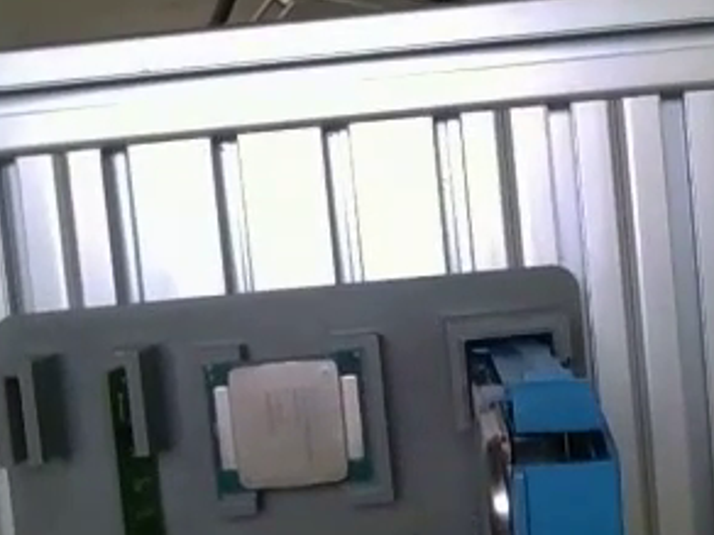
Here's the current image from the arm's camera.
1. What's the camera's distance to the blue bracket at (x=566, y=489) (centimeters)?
About 18.4cm.
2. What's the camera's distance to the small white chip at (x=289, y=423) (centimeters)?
About 32.1cm.
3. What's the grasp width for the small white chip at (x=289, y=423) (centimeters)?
About 3.8cm.
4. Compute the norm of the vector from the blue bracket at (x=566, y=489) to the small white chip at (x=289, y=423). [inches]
About 6.1in.
